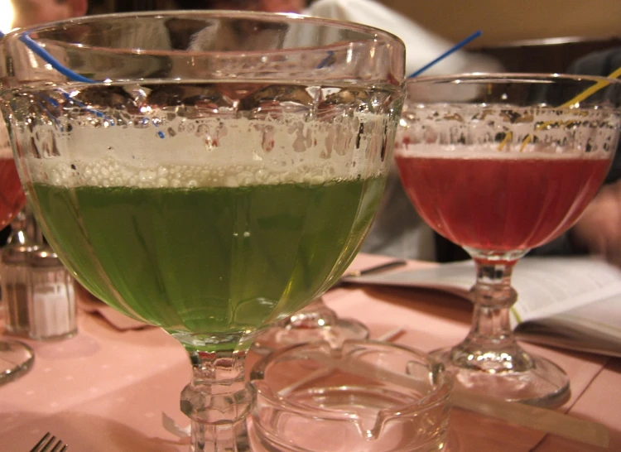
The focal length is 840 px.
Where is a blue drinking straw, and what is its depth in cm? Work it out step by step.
Location: (447, 53)
Endpoints: (408, 78), (481, 31)
Apparent size = √((481 − 408)² + (78 − 31)²) = 87 px
Real size ≈ 4.4 cm
Depth = focal length × real size ÷ apparent size = 840 × 4.4 ÷ 87 = 42.5 cm
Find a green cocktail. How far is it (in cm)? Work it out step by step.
Location: (205, 170)
Endpoints: (126, 15), (248, 449)
Apparent size = √((248 − 126)² + (449 − 15)²) = 451 px
Real size ≈ 16.2 cm
Depth = focal length × real size ÷ apparent size = 840 × 16.2 ÷ 451 = 30.2 cm
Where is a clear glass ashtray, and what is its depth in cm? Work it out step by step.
Location: (350, 400)
Endpoints: (256, 398), (450, 400)
Apparent size = √((450 − 256)² + (400 − 398)²) = 194 px
Real size ≈ 8.9 cm
Depth = focal length × real size ÷ apparent size = 840 × 8.9 ÷ 194 = 38.5 cm
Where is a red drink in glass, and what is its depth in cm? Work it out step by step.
Location: (501, 195)
Endpoints: (408, 195), (594, 195)
Apparent size = 594 − 408 = 186 px
Real size ≈ 9.3 cm
Depth = focal length × real size ÷ apparent size = 840 × 9.3 ÷ 186 = 42.0 cm
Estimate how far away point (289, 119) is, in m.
0.294
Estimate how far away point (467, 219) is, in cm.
42.6
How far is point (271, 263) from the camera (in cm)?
30.4
